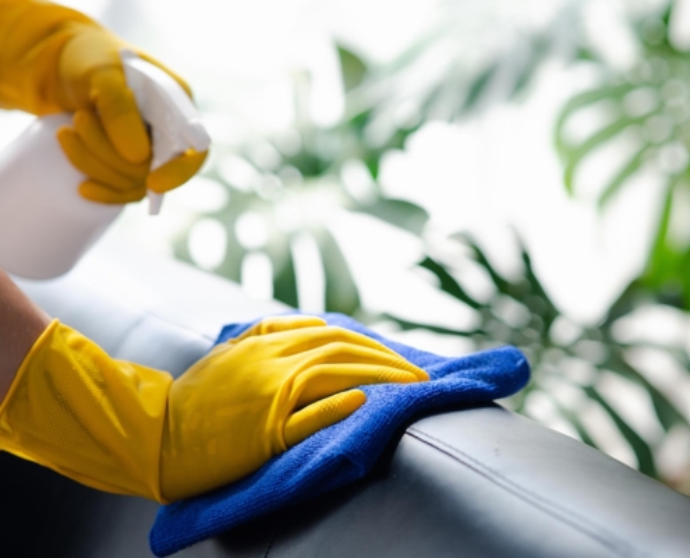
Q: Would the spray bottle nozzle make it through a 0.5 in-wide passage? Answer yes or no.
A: no
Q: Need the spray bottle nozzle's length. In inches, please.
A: 3.7 in
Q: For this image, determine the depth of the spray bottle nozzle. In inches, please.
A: 31.1 in
